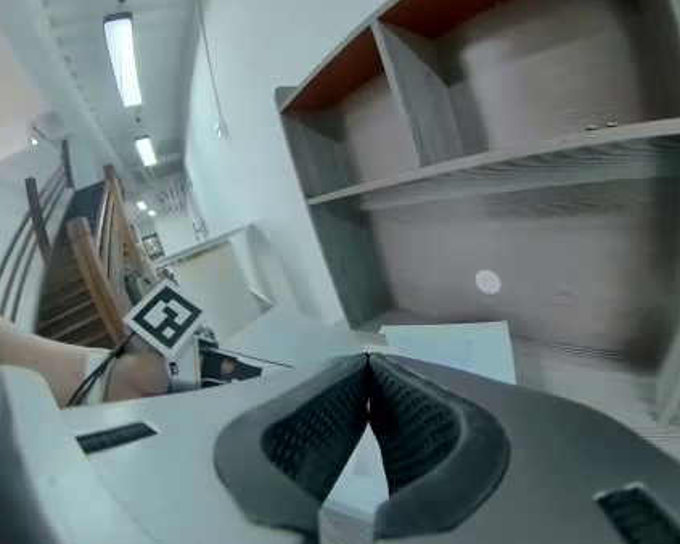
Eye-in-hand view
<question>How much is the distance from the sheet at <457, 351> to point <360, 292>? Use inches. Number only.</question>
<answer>11.3</answer>
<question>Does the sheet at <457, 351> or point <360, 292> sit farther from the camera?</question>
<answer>point <360, 292></answer>
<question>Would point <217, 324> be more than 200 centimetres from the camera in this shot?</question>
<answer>No</answer>
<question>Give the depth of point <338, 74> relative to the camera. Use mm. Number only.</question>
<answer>341</answer>
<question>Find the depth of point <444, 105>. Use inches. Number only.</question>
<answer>11.2</answer>
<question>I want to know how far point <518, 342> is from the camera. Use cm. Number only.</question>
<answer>37.4</answer>
